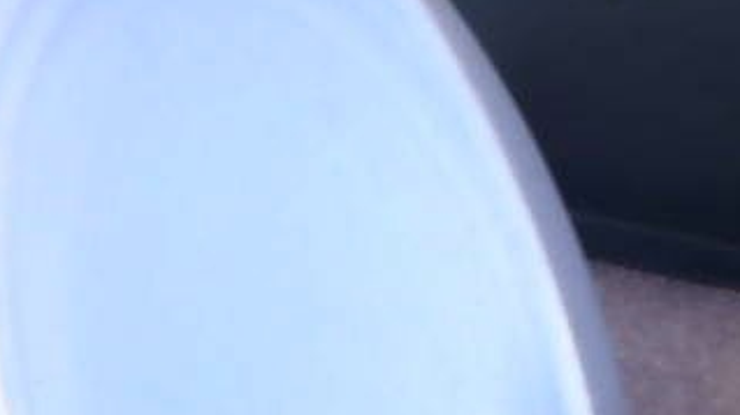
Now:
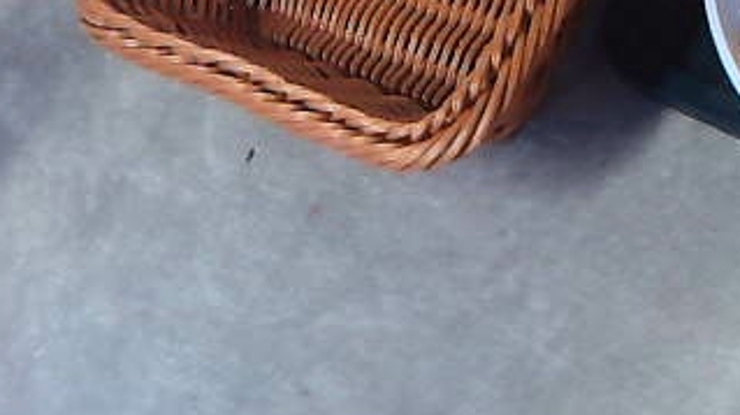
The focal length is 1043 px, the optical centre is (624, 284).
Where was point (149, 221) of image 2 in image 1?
out of view
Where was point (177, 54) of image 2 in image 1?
out of view
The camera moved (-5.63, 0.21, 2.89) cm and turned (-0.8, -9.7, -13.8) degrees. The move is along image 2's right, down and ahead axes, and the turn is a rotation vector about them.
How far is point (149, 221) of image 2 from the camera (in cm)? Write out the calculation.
In image 1: out of view, so can't triangulate
Estimated depth ≈ 41.1 cm
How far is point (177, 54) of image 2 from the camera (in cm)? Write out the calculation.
In image 1: out of view, so can't triangulate
Estimated depth ≈ 34.2 cm
